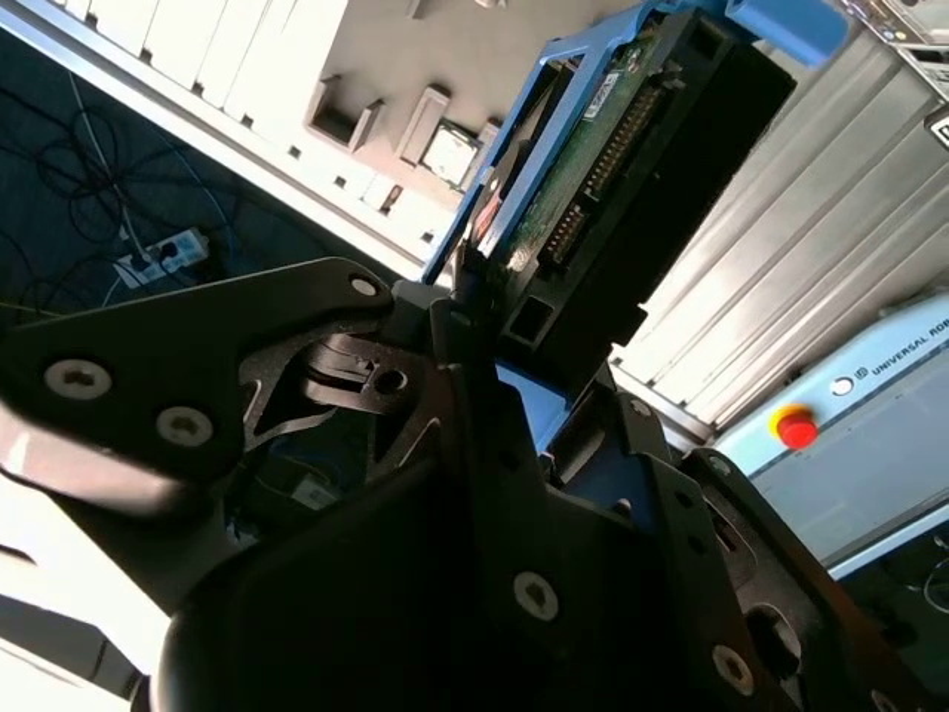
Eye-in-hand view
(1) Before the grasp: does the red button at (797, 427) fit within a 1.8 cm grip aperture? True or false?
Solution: false
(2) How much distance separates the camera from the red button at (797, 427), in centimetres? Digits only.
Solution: 48.1
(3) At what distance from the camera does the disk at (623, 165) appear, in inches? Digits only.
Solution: 4.6
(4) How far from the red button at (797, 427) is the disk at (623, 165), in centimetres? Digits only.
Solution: 44.6
